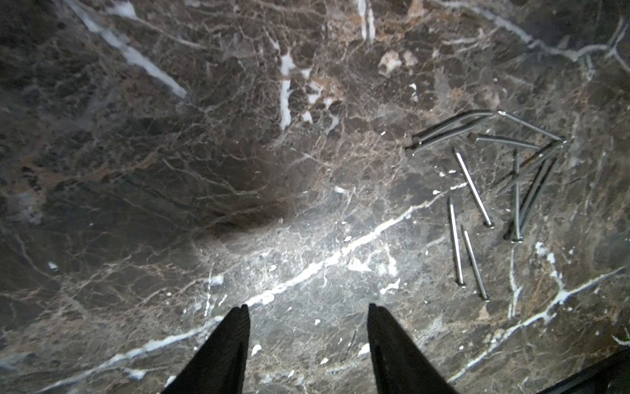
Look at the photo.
Q: is the spot at pixel column 544, row 159 behind the spot at pixel column 297, row 269 depth-wise
A: Yes.
Q: Which one's nearer, the spot at pixel column 300, row 174 or the spot at pixel column 534, row 260?
A: The spot at pixel column 300, row 174.
Q: If you measured from the camera, would the spot at pixel column 139, row 267 or the spot at pixel column 406, row 240 be closer?
A: The spot at pixel column 139, row 267.
Q: How far does the camera sit from the spot at pixel column 461, row 119 in mm?
A: 158mm.
